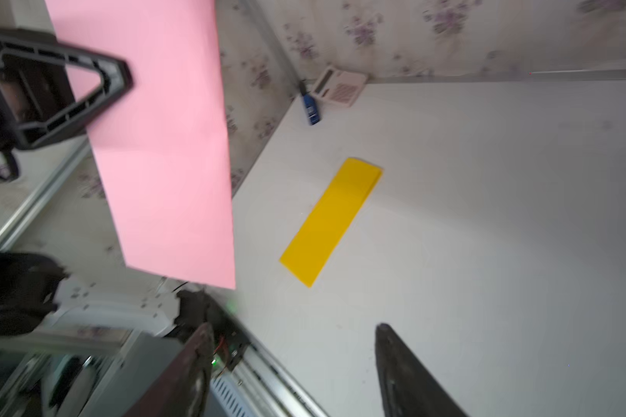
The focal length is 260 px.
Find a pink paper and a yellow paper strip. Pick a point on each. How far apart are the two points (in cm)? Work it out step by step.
Pink paper: pixel (134, 10), depth ~ 15.2 cm
Yellow paper strip: pixel (316, 240), depth ~ 59.7 cm
Offset across the image ~ 25.8 cm
Depth offset = 59.7 - 15.2 = 44.5 cm
Total distance = sqrt(offset across the image**2 + depth offset**2) = sqrt(25.8**2 + 44.5**2) = 51.4 cm
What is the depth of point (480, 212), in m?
0.46
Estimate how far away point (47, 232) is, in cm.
60.6
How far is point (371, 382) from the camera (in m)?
0.42
